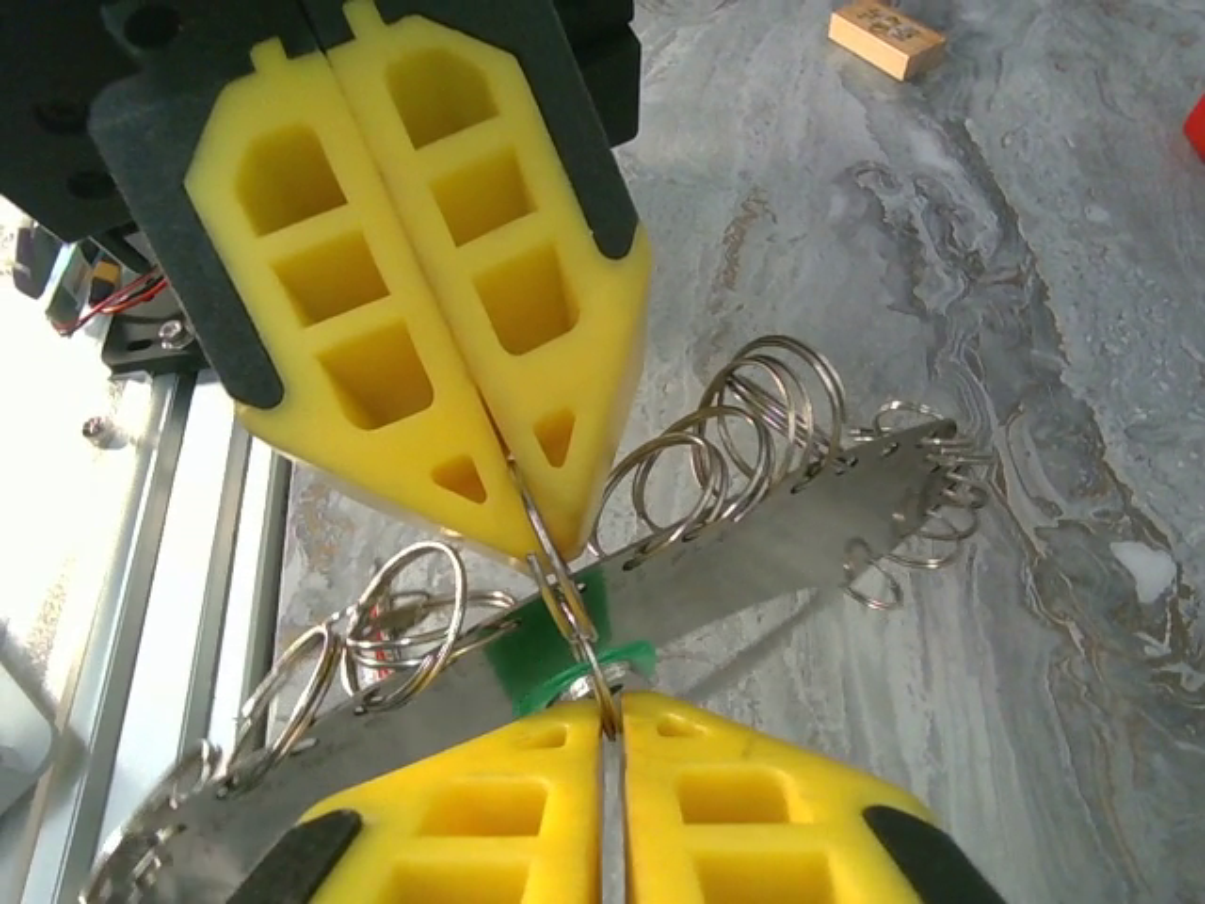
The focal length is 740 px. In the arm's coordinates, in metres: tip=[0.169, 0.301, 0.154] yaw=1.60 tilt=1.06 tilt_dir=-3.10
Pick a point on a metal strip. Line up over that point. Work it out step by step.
Metal strip: pixel (72, 795)
Spot straight below the gripper: (613, 731)
Offset right in the picture ≈ -0.172 m
Offset up in the picture ≈ 0.022 m, ignoring height (the point only appears below the landing spot because of the viewpoint)
Picture right, in the arm's axes = (cos(yaw), sin(yaw)) = (cos(1.60), sin(1.60)) = (-0.029, 1.000)
Picture up, in the arm's axes = (-sin(yaw), cos(yaw)) = (-1.000, -0.029)
Move = offset right × picture right + offset up × picture up = -0.172 × (-0.029, 1.000) + 0.022 × (-1.000, -0.029) = (-0.017, -0.173) m
Goal = tip + move = (0.169, 0.301) + (-0.017, -0.173) = (0.152, 0.128) m
Length of the move = √((-0.017)² + (-0.173)²) = 0.174 m
Already lined up (within 0.02 m)? 0.174 ≥ 0.02, so no
